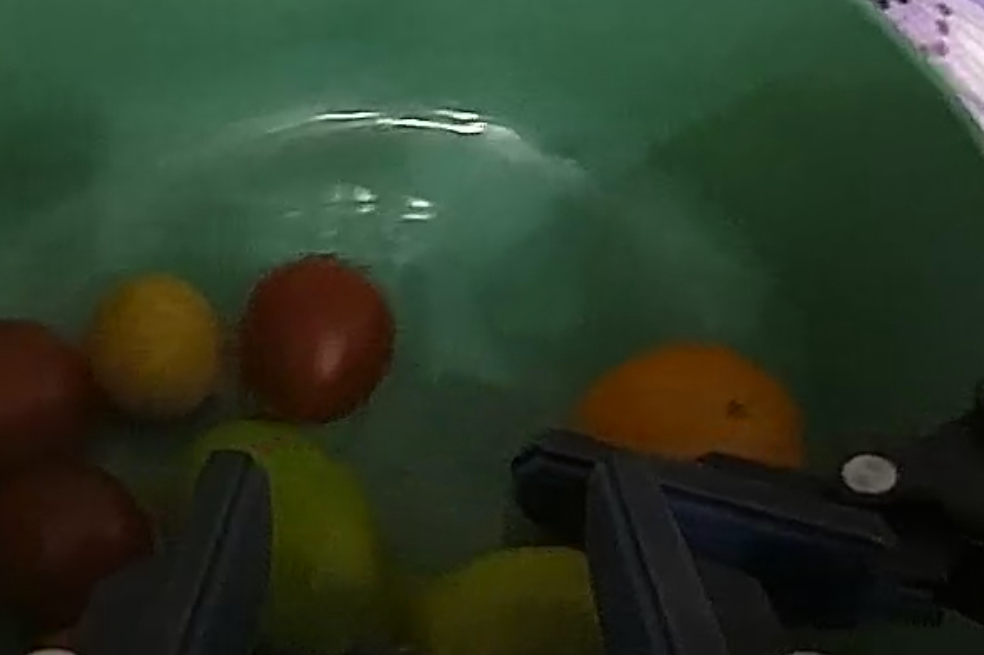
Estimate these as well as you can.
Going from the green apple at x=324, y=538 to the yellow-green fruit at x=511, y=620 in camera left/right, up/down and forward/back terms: 28 millimetres right, 12 millimetres down and 2 millimetres back.
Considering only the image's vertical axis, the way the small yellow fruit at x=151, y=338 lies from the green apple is up.
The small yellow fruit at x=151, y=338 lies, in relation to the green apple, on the left side of it in the image.
